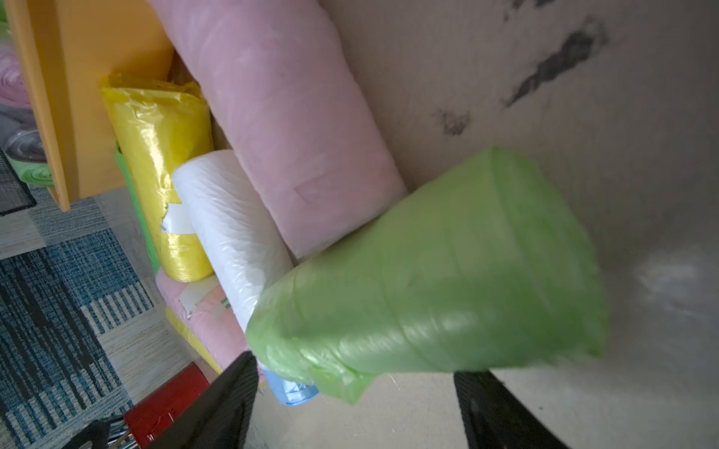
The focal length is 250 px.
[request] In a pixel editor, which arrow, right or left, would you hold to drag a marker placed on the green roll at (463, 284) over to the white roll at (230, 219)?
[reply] left
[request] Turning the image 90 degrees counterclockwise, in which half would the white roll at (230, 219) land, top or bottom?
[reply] bottom
